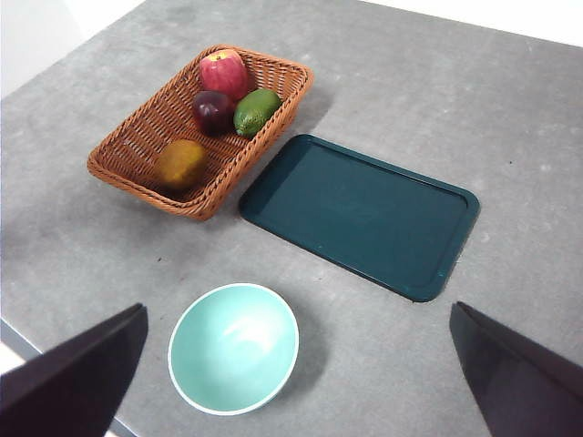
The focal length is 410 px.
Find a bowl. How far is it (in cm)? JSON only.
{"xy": [234, 348], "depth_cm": 43.0}
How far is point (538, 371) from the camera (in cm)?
8.3
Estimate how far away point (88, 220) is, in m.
0.547
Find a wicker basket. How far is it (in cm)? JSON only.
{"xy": [137, 137], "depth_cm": 56.9}
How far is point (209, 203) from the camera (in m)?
0.472
